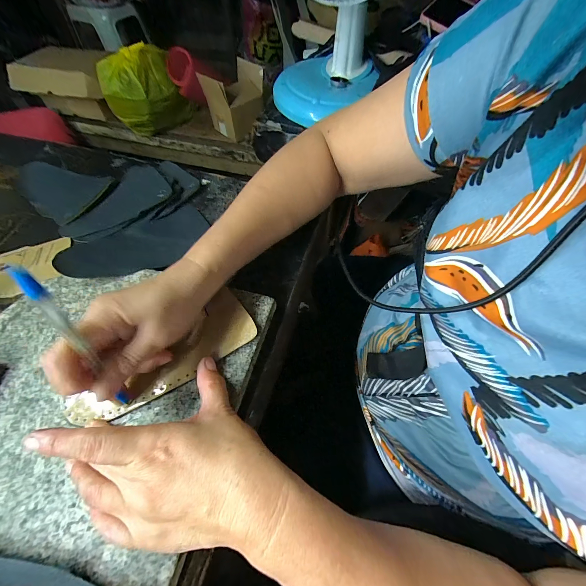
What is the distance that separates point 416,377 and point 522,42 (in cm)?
27.1

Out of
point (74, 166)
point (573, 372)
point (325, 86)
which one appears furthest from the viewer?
point (325, 86)

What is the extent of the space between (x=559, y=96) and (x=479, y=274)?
0.110m

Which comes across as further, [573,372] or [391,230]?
[391,230]

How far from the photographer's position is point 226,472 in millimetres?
167

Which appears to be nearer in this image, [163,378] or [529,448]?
[529,448]

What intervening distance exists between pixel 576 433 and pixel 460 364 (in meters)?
0.074

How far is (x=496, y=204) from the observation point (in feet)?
0.629

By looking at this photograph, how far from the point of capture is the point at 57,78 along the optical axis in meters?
0.916

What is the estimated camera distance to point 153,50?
2.763 ft

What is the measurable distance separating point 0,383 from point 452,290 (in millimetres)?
406

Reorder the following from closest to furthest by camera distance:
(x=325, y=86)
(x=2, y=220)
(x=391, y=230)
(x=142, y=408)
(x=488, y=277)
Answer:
(x=488, y=277)
(x=142, y=408)
(x=2, y=220)
(x=325, y=86)
(x=391, y=230)

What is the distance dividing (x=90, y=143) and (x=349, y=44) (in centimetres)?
106.3

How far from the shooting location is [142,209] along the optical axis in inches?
14.34

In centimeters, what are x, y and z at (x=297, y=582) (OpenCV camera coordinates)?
(0.2, 16.1, 15.2)

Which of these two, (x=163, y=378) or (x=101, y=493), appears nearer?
(x=101, y=493)

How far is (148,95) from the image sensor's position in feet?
2.767

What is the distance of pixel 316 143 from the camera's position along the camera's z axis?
11.17 inches

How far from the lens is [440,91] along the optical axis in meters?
0.193

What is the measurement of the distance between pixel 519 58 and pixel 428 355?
21.2 centimetres

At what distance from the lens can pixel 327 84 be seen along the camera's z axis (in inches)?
24.63

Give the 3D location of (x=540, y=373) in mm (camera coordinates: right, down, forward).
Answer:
(161, 52, 178)

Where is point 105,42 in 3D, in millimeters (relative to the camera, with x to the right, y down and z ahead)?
(-1183, -1575, 1716)
